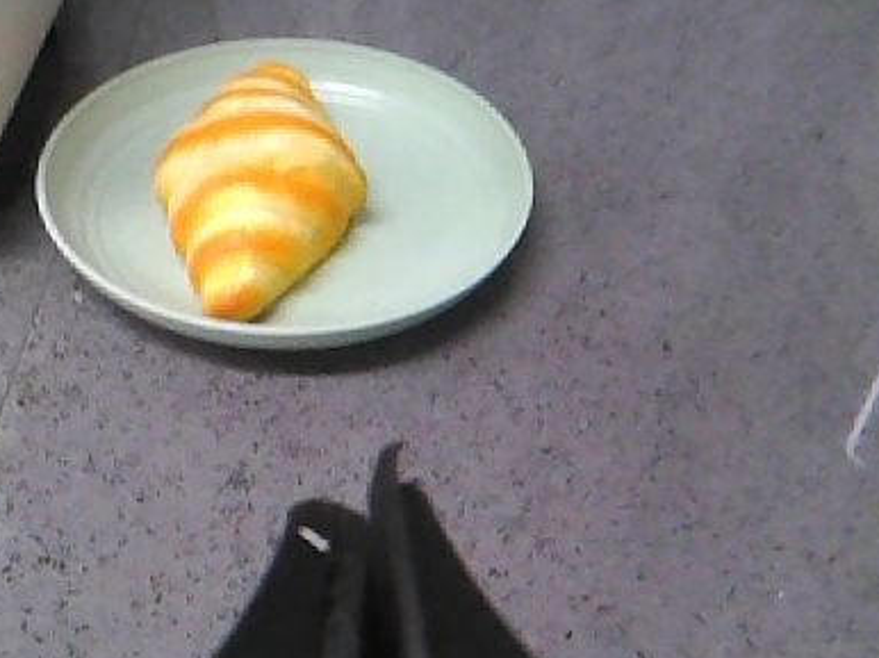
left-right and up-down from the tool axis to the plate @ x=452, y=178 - right by 41 millimeters and down by 57 millimeters
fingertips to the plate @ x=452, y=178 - 371 millimeters
